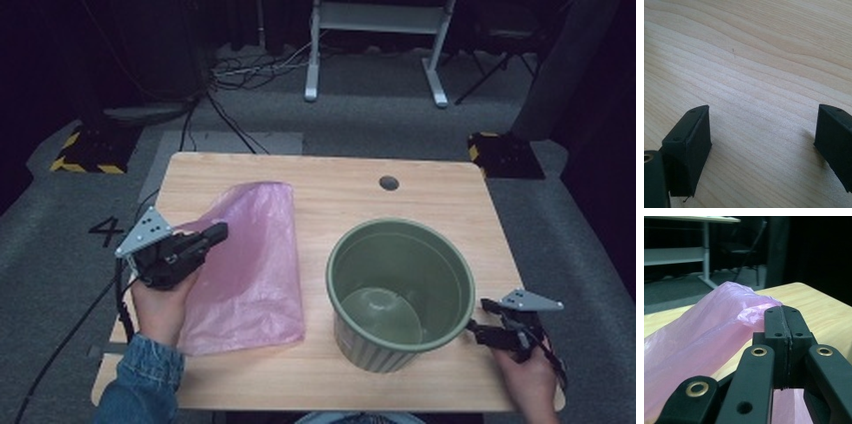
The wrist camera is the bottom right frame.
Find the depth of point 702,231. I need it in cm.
219
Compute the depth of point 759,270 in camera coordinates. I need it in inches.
111
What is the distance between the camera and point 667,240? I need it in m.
2.04
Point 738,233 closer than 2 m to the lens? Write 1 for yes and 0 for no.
0
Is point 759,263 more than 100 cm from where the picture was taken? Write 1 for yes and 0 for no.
1
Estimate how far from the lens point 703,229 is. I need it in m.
2.06
